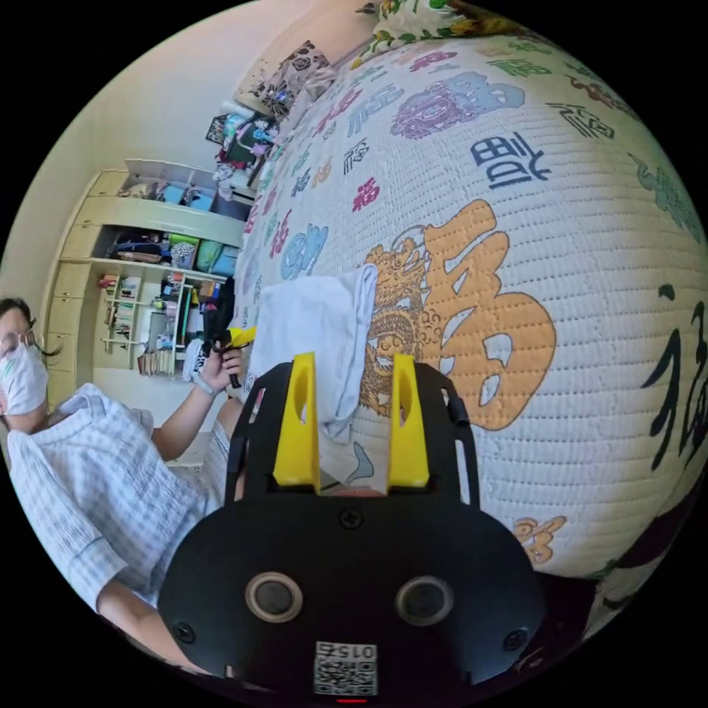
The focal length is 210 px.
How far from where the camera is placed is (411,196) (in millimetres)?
171

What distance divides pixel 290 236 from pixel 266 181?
861mm

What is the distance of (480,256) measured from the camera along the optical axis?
0.128 metres

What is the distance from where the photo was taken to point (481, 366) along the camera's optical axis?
12.8 cm

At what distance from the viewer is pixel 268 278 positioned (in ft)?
1.536

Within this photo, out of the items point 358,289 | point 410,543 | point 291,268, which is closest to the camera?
point 410,543

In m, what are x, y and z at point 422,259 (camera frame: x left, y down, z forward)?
(-0.059, -0.089, 0.165)

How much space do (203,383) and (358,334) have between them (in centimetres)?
46.1

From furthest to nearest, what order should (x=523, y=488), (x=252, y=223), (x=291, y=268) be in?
(x=252, y=223)
(x=291, y=268)
(x=523, y=488)

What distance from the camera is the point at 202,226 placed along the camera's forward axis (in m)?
1.974

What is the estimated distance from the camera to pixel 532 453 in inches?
3.80

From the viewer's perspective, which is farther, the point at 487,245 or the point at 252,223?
the point at 252,223

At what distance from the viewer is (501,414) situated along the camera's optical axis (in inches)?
4.56

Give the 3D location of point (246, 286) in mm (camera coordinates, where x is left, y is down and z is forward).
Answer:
(388, -265, 657)

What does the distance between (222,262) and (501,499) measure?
10.687 ft

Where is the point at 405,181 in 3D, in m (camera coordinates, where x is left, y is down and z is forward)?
(-0.055, -0.197, 0.174)

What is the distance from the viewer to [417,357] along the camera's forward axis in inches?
6.55

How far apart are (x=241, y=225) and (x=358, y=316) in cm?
326.2

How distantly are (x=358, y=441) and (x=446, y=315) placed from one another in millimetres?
153

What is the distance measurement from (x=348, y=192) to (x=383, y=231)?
12.5cm

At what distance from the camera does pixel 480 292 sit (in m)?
0.129

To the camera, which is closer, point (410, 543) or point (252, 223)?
point (410, 543)

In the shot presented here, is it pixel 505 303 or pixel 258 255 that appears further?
pixel 258 255
